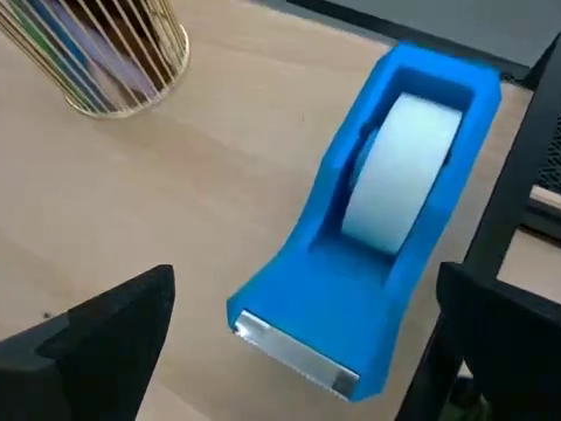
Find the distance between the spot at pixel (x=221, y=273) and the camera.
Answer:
0.165 metres
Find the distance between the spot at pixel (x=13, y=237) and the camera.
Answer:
0.184 metres
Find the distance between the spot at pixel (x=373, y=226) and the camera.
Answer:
0.115 metres
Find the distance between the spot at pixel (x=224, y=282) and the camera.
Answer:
0.163 metres
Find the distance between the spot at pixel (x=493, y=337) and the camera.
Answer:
0.085 metres
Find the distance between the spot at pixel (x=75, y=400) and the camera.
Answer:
0.061 metres
